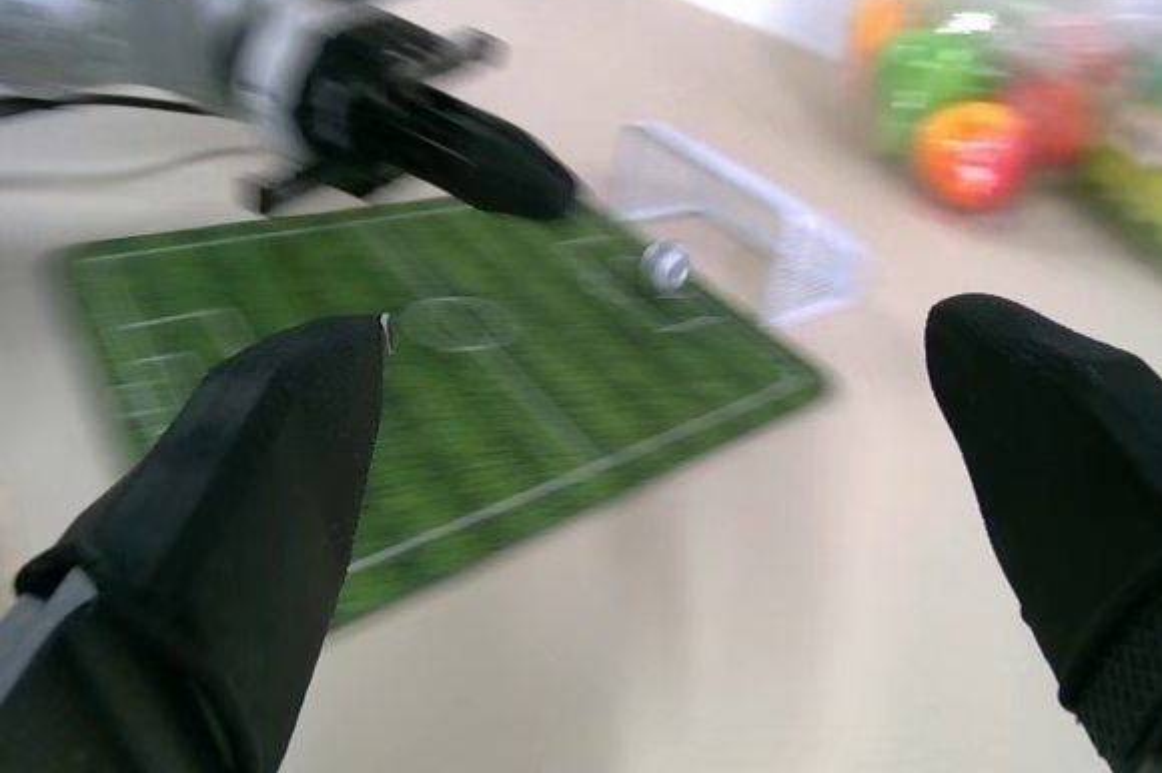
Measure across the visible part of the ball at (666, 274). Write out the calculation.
Real size ≈ 2.5 cm
Endpoints: (666, 241), (666, 293)
Apparent size = 293 - 241 = 52 px
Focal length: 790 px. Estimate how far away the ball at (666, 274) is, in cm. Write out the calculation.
Depth = focal length × real size / apparent size = 790 × 2.5 / 52 = 38.0 cm
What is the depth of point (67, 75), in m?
0.282
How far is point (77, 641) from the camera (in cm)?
5.6
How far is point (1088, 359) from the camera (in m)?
0.075
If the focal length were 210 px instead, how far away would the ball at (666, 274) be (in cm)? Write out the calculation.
Depth = focal length × real size / apparent size = 210 × 2.5 / 52 = 10.1 cm
